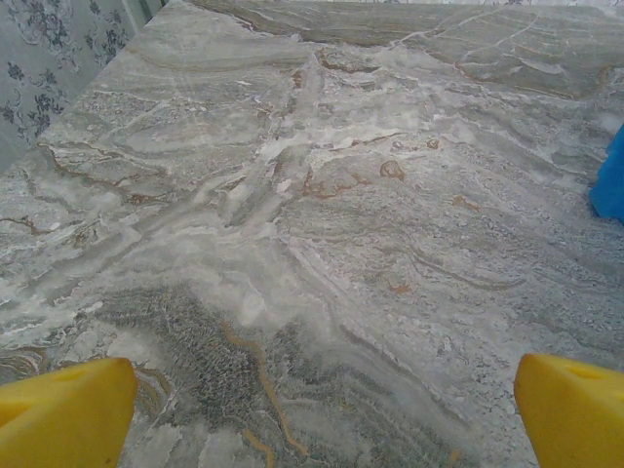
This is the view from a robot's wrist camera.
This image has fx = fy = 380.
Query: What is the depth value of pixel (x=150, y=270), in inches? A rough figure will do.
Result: 7 inches.
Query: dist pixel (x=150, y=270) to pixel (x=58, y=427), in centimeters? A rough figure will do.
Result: 12 centimeters.
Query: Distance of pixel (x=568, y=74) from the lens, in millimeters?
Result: 263 millimeters.
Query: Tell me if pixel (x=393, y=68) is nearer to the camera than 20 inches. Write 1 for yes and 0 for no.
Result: 1
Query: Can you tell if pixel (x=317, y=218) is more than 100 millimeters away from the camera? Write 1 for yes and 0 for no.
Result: 1
